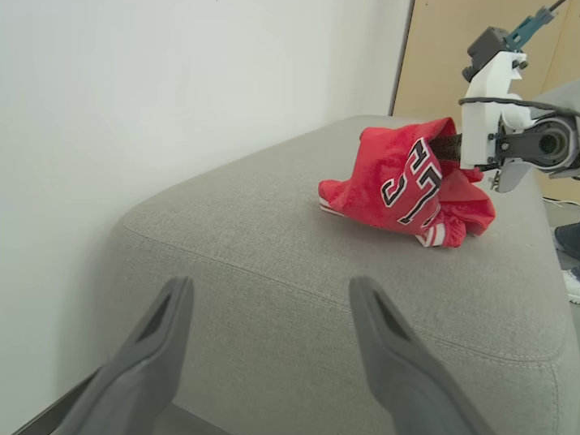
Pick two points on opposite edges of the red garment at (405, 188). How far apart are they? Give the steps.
Physical size: about 10.2 cm
Endpoints: (398, 128), (411, 235)
Size in the image = sqrt((411 - 398)^2 + (235 - 128)^2) = 108 px
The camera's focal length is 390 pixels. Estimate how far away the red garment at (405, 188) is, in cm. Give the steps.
Distance = focal length * physical size / size in the image = 390 * 10.2 / 108 = 36.8 cm
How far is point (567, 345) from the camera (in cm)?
33.9
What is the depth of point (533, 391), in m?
0.311
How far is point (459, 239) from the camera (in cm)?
39.9
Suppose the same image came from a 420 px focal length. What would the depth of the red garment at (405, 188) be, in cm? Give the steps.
Distance = focal length * physical size / size in the image = 420 * 10.2 / 108 = 39.7 cm
